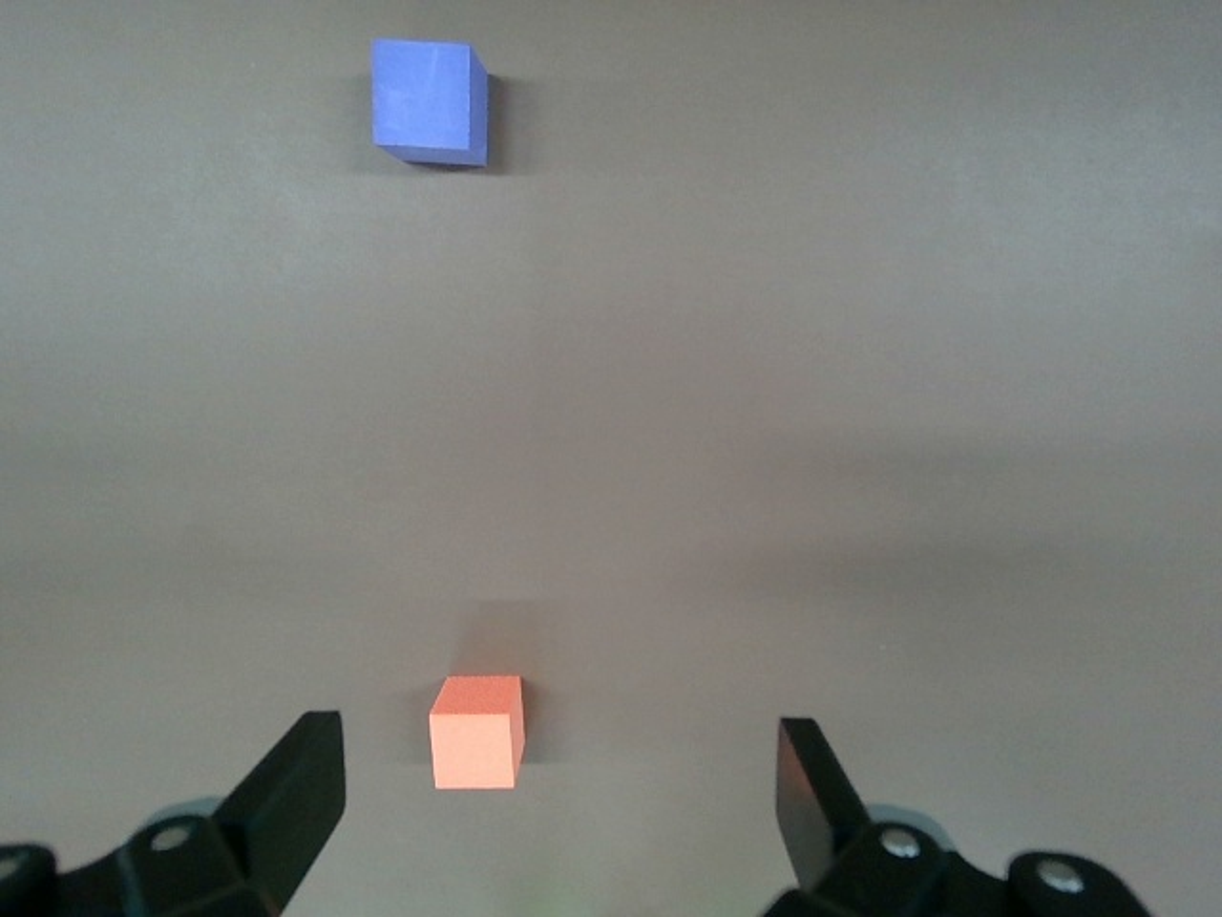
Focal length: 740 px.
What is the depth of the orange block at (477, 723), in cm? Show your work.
Physical span ≈ 8.2 cm
Edge pixels: (477, 677), (477, 788)
Span in the image = 788 − 677 = 111 px
Depth = focal length × physical span / span in the image = 740 × 8.2 / 111 = 54.7 cm
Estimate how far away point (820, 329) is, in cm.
53.6
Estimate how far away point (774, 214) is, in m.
0.519
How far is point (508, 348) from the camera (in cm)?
54.0
